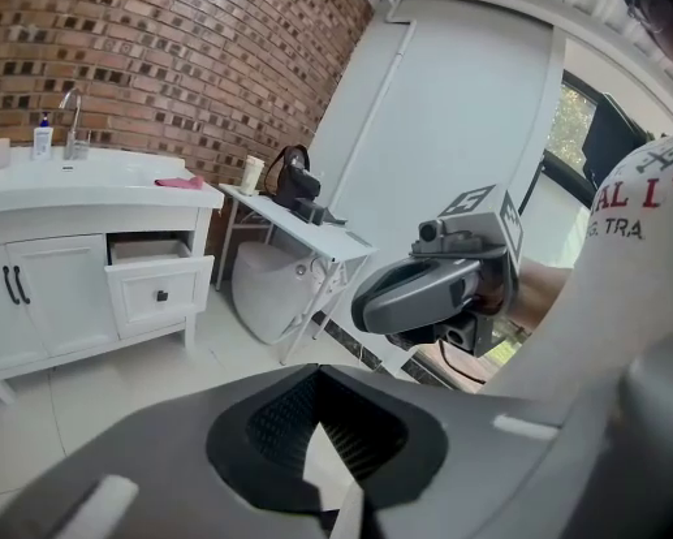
Q1. Work out how far the point at <163, 227> is from the camera's viewpoint. No need to be exact.
A1. approximately 20 inches

Q2. Please report the distance between the lens and the point at <264, 336>. No need to be exact.
A2. approximately 43 inches

Q3. How far off is the point at <271, 336> from whoever took this picture? No need to be exact.
A3. approximately 43 inches

